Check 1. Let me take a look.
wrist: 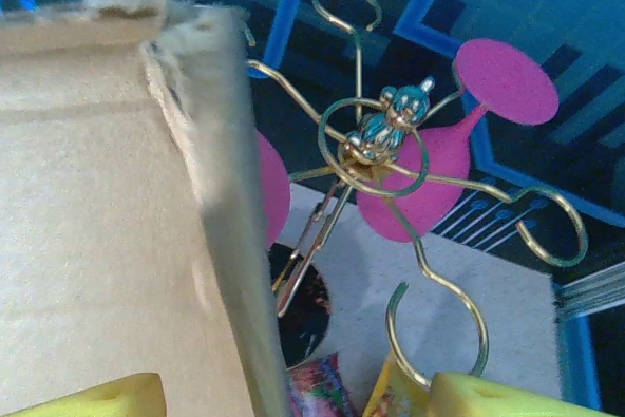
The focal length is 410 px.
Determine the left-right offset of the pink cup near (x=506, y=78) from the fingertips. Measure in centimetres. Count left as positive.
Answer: -14.0
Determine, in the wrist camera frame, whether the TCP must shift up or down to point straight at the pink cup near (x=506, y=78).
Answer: up
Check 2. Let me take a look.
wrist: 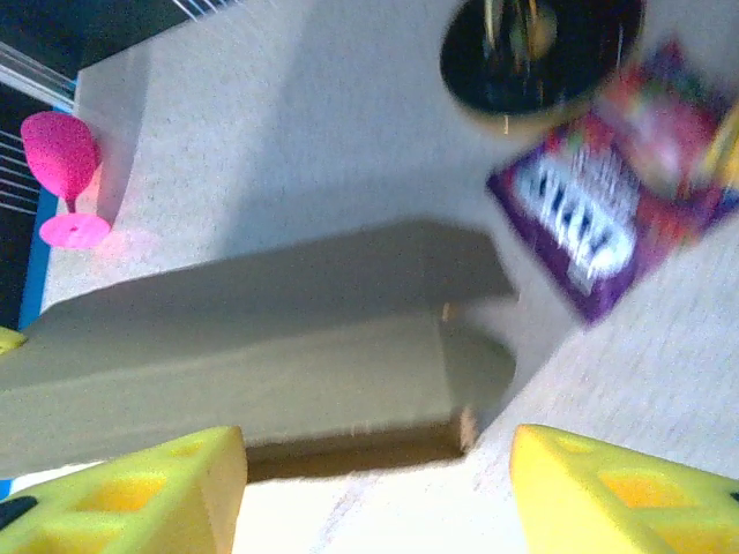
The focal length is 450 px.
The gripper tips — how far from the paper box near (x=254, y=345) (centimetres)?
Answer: 12.7
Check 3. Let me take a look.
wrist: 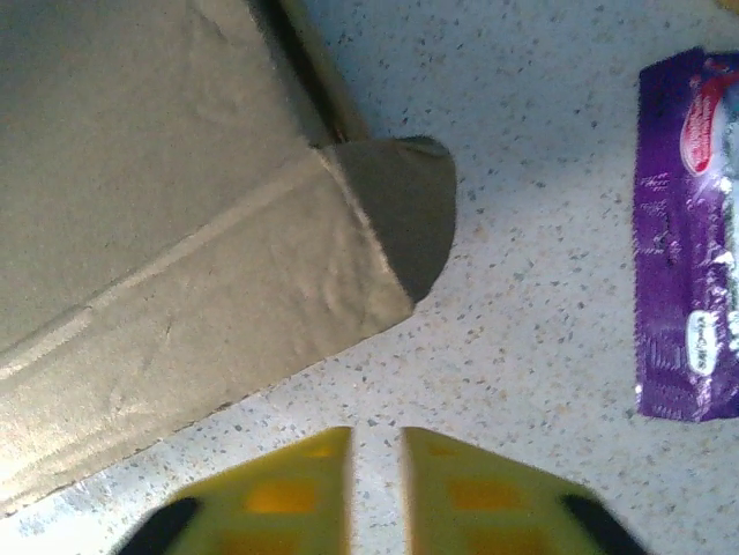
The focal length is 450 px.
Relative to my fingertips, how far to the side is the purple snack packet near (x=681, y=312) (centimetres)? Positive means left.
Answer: -11.5
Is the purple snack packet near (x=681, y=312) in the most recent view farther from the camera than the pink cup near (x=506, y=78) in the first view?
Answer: No
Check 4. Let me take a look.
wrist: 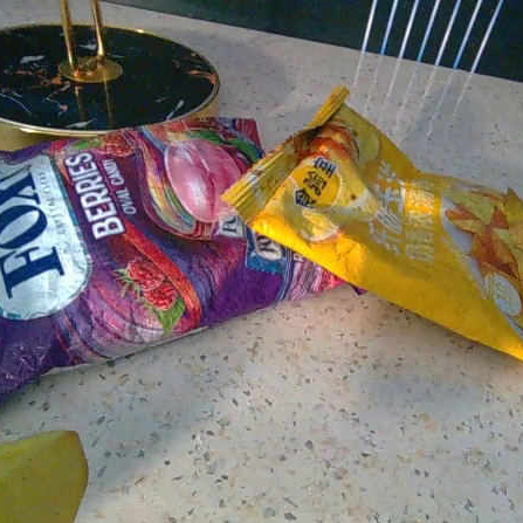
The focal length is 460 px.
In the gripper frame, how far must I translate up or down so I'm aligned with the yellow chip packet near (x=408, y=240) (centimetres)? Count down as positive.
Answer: -0.3
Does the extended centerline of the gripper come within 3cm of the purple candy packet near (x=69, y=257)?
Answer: No
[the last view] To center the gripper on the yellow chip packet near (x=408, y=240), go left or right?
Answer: right
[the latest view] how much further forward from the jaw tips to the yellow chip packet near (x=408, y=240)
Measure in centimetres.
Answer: 11.6
